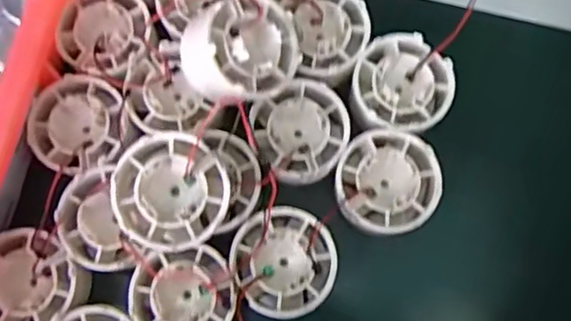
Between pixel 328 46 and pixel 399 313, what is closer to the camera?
pixel 328 46

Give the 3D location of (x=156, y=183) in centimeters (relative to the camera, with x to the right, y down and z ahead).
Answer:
(-6.0, 1.1, 27.4)

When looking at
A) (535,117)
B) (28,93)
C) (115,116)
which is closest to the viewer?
(28,93)

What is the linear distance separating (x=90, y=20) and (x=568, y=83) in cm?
29.8

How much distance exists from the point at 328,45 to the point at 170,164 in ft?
0.354

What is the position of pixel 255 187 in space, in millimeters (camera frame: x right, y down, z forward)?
(-15, 14, 302)

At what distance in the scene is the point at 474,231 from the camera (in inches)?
16.47

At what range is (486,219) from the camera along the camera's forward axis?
1.365 ft

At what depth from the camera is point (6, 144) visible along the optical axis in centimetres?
27.4

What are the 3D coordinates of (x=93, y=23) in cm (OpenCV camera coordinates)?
(-10.8, -7.7, 33.1)

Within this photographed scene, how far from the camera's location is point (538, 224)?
0.405m

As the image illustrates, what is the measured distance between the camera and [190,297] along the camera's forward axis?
12.03 inches

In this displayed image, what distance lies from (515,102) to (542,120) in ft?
0.068

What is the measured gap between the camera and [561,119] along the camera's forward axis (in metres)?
0.394

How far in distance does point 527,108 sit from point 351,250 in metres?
0.153

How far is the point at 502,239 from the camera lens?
413mm

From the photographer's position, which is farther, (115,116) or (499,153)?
(499,153)

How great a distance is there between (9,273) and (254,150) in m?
0.140

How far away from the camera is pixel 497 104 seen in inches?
16.02

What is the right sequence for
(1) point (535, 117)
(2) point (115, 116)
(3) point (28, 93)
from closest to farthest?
(3) point (28, 93)
(2) point (115, 116)
(1) point (535, 117)

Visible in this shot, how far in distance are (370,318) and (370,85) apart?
0.617 ft

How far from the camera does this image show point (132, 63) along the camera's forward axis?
31.6cm

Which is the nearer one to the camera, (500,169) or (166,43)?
(166,43)
